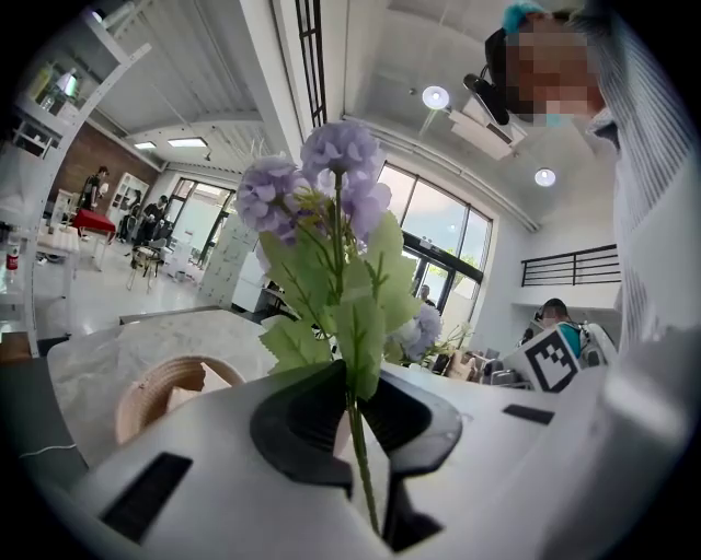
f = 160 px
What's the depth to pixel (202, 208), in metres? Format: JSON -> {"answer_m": 3.35}
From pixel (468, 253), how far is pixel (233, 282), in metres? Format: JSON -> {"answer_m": 5.50}
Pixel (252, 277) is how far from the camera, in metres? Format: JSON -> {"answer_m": 2.65}
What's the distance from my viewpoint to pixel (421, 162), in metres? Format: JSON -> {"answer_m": 3.49}
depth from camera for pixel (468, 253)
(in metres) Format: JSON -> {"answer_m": 3.86}
